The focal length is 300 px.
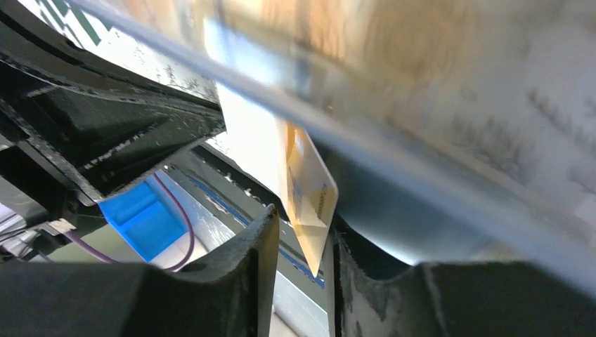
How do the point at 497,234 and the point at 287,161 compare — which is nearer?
the point at 497,234

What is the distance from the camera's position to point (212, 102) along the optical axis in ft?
0.59

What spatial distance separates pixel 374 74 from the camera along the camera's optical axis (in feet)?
0.31

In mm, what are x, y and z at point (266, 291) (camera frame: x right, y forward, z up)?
(-13, 117, -46)

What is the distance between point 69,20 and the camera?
1.036 ft

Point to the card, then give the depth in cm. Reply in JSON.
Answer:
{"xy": [310, 197], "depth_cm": 13.0}

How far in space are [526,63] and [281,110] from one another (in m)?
0.09

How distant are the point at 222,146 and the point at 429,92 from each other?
0.17 m

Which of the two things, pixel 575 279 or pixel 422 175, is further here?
pixel 422 175

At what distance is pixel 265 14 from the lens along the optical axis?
113mm

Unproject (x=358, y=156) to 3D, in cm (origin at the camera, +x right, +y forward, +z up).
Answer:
(2.4, 12.4, 0.6)

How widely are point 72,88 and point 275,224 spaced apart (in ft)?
0.34

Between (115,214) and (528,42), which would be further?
(115,214)

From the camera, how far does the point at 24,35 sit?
0.415 ft

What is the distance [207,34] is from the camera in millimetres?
149

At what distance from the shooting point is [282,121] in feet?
0.43

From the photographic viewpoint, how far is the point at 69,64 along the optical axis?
0.13m
